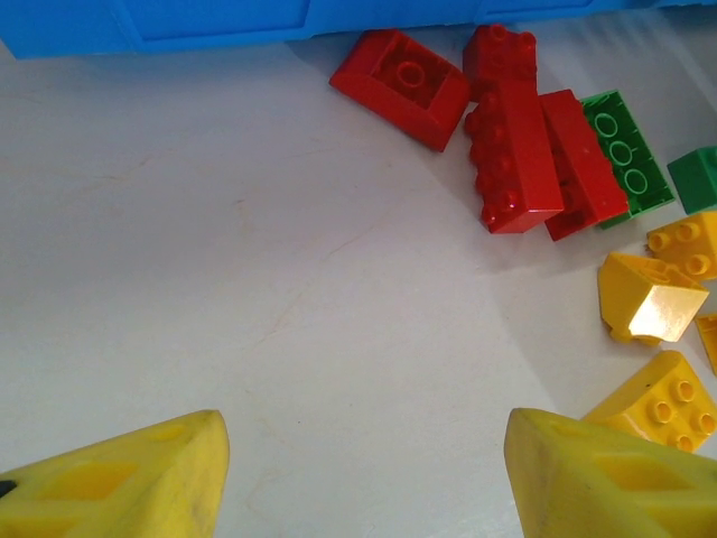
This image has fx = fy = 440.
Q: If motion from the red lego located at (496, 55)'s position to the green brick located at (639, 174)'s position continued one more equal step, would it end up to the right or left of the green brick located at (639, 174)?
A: right
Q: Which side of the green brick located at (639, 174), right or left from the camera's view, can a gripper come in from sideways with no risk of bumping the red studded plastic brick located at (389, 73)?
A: right
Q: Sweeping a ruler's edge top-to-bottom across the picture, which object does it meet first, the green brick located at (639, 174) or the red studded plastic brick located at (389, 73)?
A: the red studded plastic brick
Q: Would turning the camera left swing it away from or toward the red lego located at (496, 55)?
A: away from
